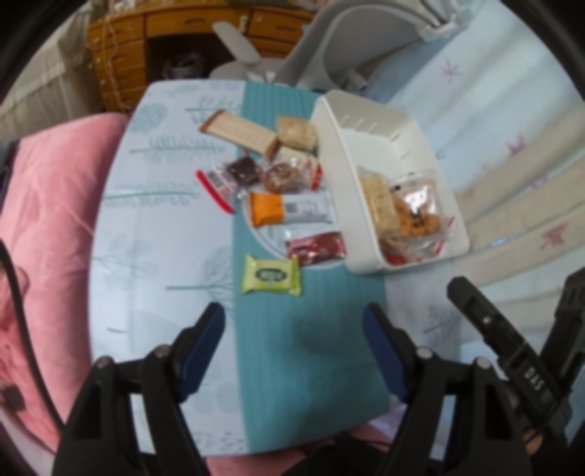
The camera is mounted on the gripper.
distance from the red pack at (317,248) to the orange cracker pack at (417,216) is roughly 164 mm
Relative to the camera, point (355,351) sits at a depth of 287 mm.
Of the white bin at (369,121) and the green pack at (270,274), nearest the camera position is the green pack.
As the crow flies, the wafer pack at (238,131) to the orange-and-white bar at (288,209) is 159 mm.
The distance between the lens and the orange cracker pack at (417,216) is 301 mm.
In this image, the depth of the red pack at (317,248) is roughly 299 mm.
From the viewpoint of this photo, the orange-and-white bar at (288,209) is 298 mm away.
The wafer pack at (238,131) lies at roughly 319 mm from the camera.
